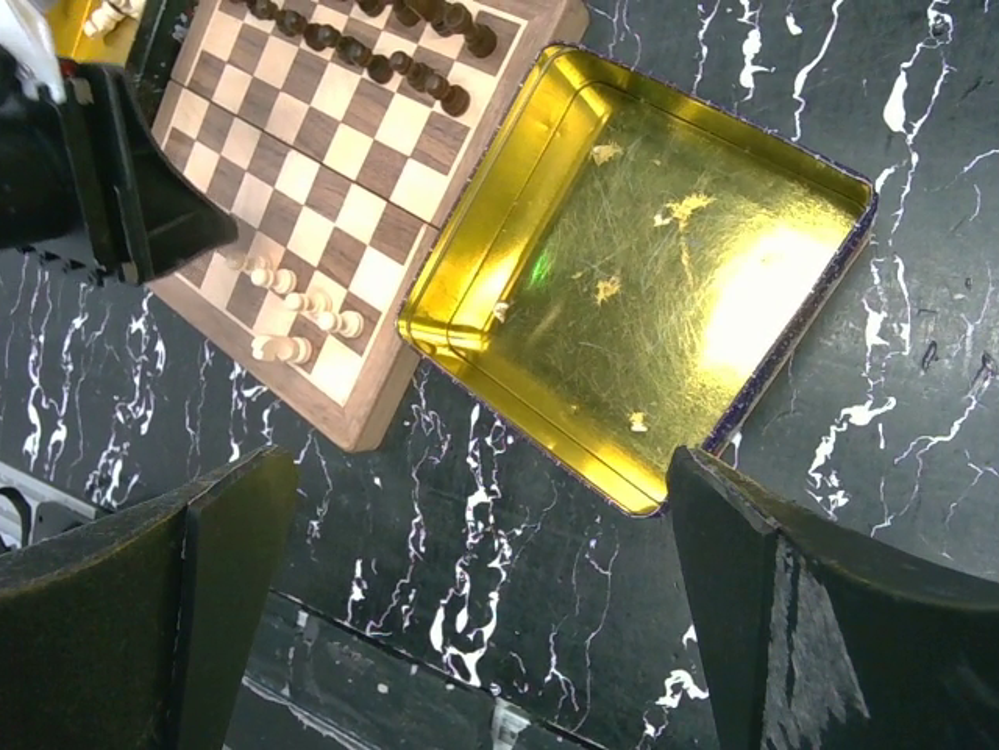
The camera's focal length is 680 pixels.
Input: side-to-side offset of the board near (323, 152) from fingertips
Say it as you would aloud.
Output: Left: eleven centimetres
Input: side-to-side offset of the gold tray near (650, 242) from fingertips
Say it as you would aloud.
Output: Right: eight centimetres
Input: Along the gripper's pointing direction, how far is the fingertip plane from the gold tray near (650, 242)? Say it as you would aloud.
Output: Nineteen centimetres
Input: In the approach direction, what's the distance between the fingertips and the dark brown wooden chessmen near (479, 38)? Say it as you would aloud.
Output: Thirty centimetres
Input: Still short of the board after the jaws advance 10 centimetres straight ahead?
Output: Yes
